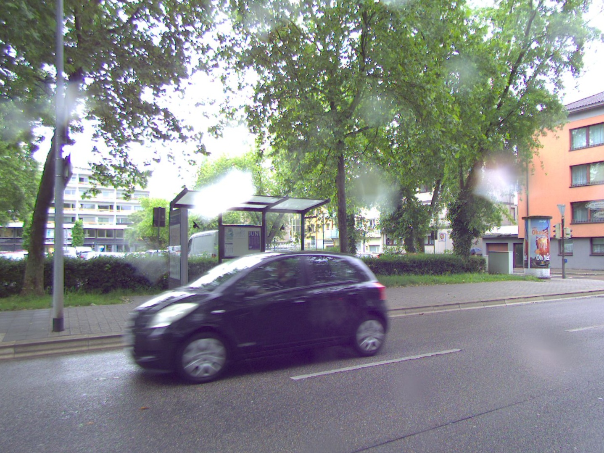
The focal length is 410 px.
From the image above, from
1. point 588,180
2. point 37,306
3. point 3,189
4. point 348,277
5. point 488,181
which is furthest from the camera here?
point 3,189

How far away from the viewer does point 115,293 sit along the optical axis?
35.8 feet

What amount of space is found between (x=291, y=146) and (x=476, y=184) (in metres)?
12.4

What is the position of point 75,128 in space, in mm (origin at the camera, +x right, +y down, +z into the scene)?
(-9930, -4111, 18201)

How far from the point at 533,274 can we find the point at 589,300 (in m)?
7.45

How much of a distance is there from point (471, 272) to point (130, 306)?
14.8m

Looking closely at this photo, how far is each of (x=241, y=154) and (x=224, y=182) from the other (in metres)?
3.49

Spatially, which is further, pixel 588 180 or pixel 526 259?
pixel 588 180

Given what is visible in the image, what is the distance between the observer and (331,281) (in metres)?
5.88

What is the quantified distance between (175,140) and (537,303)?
12.2m

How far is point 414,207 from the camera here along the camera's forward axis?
25.9 metres

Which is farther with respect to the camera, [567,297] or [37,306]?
[567,297]

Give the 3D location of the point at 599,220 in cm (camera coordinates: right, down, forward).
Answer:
(2208, -40, 3091)

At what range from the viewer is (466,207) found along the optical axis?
68.2 ft

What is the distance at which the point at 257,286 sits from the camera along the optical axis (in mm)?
5218

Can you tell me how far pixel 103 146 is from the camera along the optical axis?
1520cm

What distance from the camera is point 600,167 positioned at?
30.9 meters

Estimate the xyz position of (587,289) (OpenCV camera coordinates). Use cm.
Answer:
(1019, 217, 1478)

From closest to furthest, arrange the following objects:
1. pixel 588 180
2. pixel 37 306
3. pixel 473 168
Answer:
1. pixel 37 306
2. pixel 473 168
3. pixel 588 180

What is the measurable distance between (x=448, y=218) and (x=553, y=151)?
18387 mm

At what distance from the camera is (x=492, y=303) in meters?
11.6

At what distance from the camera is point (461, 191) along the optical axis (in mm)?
21031

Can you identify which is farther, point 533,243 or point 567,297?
point 533,243
